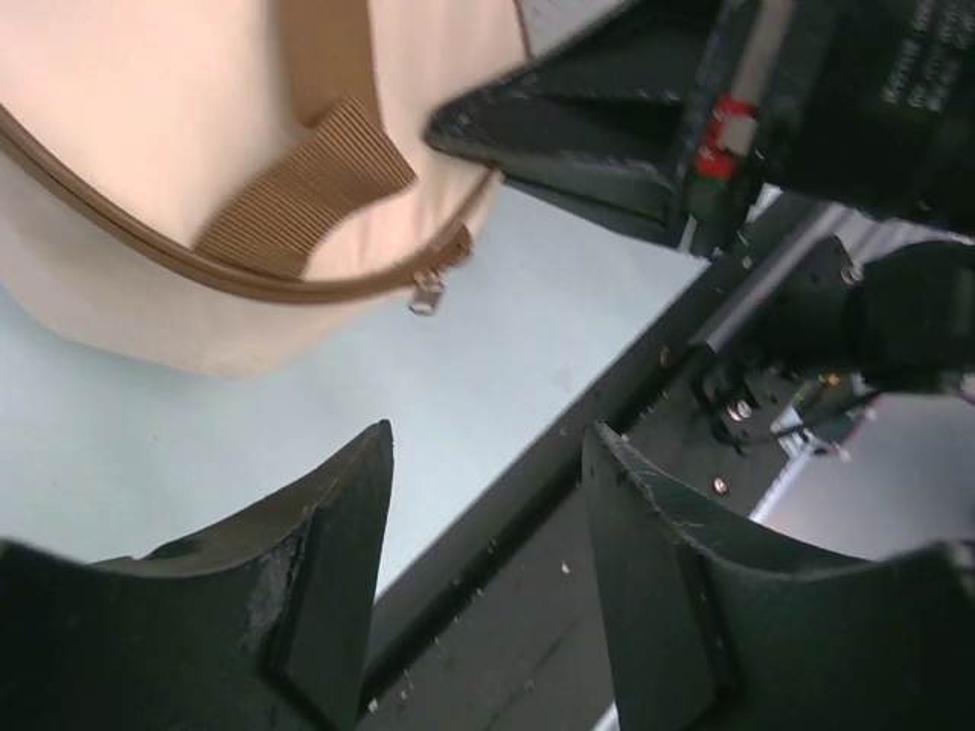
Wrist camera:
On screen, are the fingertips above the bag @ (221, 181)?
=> No.
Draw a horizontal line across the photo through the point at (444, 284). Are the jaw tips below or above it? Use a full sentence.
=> In the photo, the jaw tips are below the point at (444, 284).
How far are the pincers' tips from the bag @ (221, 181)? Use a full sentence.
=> Right now, the bag @ (221, 181) is 9.1cm from the gripper tips.
